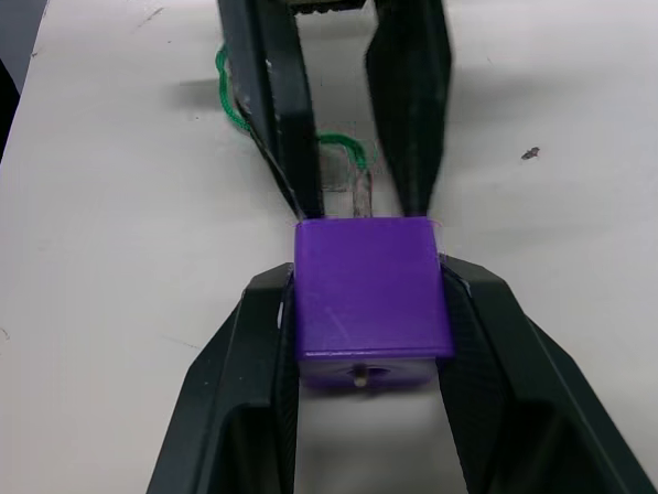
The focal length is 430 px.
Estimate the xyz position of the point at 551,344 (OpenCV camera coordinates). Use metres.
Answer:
(0.033, 0.015, 0.065)

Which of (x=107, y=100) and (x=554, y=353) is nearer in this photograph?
(x=554, y=353)

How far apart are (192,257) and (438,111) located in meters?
0.07

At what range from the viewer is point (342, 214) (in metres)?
0.11

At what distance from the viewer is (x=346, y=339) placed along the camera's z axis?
7.4cm

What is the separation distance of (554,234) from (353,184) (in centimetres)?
5.2

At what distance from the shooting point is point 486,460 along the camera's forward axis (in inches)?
2.62

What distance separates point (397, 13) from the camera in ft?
0.32

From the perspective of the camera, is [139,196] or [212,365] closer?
[212,365]

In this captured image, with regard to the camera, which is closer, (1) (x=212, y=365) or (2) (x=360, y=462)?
(1) (x=212, y=365)

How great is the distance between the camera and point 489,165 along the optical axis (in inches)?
4.64

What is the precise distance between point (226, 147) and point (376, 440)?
86 mm

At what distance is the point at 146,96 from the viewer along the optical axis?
0.441 ft

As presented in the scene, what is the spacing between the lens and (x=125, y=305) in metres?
0.10

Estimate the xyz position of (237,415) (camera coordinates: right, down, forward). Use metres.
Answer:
(-0.012, 0.022, 0.057)

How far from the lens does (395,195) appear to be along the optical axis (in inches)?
4.43

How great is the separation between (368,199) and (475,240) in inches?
1.11

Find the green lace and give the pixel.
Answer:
(356, 149)
